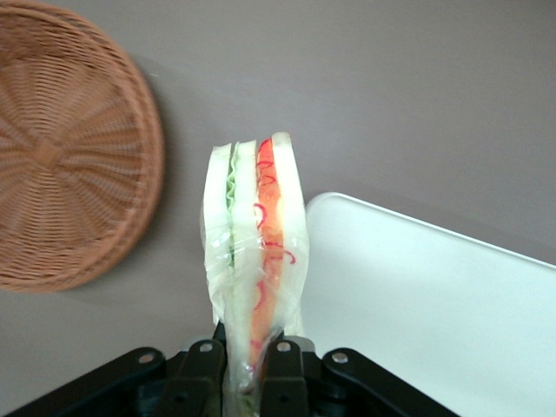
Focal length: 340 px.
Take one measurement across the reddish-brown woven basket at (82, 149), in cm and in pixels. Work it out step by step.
True size ≈ 26.1 cm
Opposite edges: (81, 18), (81, 283)
Size in pixels = 283 - 18 = 265 px
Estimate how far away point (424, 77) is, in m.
0.368
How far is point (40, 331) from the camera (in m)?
0.411
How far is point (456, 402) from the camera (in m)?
0.396
